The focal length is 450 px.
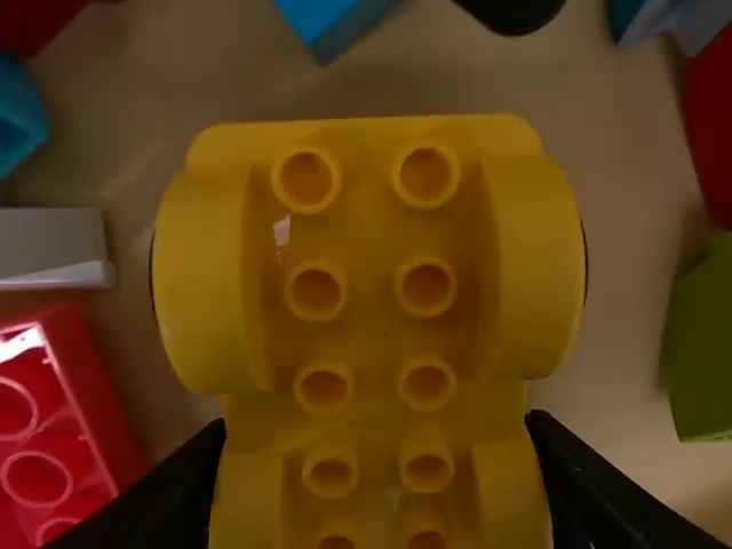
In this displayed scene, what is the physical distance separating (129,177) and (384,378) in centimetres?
6.0

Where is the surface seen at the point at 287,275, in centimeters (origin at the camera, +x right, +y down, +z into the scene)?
(-1.2, -0.1, 6.2)

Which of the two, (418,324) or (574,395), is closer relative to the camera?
(418,324)

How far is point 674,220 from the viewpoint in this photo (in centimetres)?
8.6

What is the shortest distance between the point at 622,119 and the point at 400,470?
7.3 centimetres

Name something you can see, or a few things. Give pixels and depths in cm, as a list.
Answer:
- block (366, 263): 6.2 cm

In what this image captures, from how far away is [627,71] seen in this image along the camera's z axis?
0.078m

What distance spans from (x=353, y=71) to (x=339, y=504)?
7.4cm

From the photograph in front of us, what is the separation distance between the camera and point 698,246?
0.288 ft

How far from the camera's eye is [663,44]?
3.05 inches

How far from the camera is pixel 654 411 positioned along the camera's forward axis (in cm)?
9.7

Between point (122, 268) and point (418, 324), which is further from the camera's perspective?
point (122, 268)

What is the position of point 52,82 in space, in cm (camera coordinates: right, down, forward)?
(-5.8, -3.5, 7.9)

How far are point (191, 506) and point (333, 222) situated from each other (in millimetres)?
46

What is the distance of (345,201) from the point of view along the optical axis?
0.061 meters

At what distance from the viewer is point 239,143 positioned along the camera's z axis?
62 millimetres

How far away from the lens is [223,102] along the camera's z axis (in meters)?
0.079
